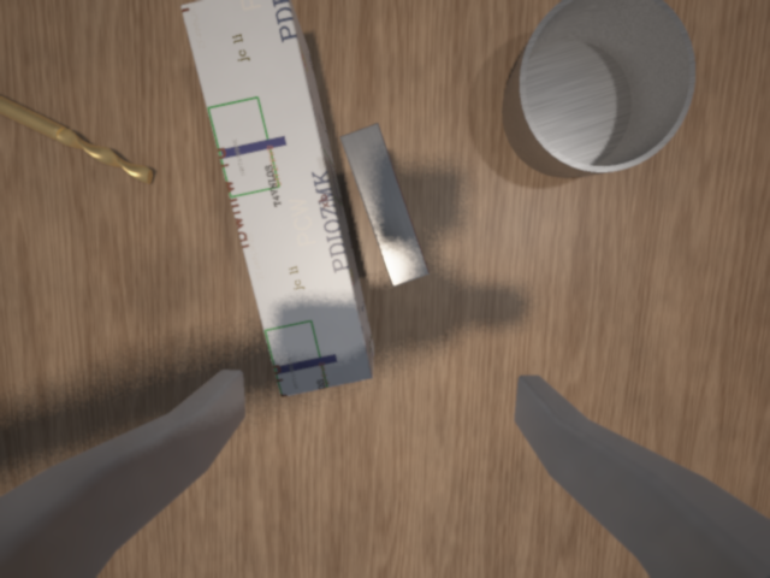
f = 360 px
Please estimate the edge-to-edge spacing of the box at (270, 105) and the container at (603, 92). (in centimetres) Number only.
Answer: 13.4
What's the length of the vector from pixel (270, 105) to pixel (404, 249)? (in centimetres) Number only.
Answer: 12.1
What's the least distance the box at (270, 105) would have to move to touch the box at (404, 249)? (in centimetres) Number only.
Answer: 1.4
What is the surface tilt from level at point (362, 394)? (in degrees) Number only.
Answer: 0
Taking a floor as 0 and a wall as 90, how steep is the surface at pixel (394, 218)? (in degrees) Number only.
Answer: 0
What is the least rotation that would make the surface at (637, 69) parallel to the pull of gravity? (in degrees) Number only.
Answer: 8
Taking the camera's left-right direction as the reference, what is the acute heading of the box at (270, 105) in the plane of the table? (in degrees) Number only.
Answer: 78
